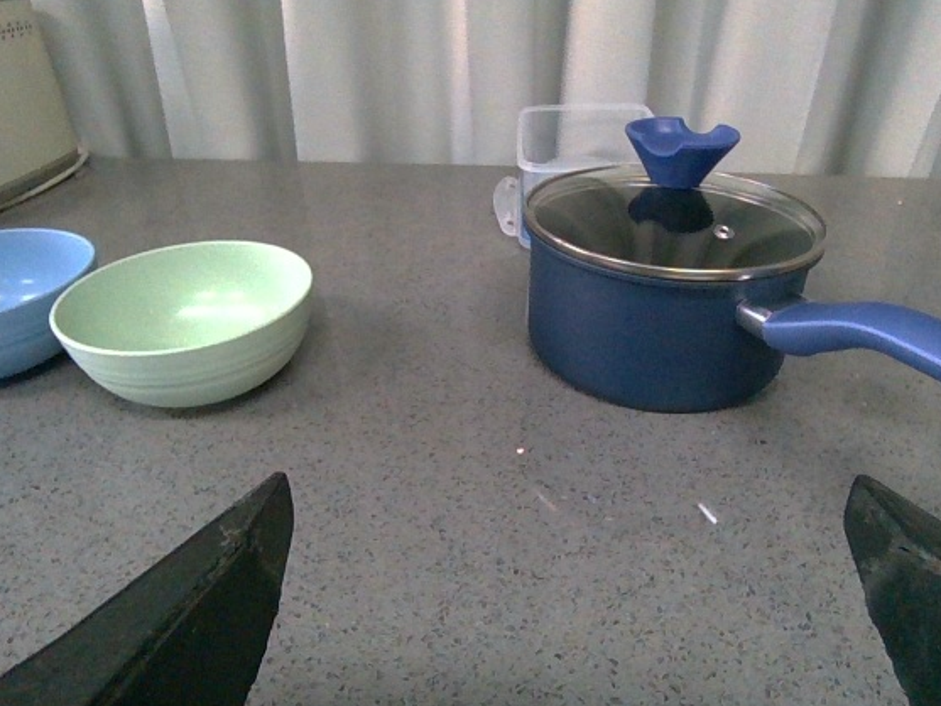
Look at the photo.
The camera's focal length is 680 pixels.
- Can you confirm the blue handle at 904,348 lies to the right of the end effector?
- Yes
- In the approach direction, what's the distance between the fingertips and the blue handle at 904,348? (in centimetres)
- I'd say 15.0 cm.
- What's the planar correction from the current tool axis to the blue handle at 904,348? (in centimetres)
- It's 15.0 cm to the right and 6.4 cm down in the gripper's frame.
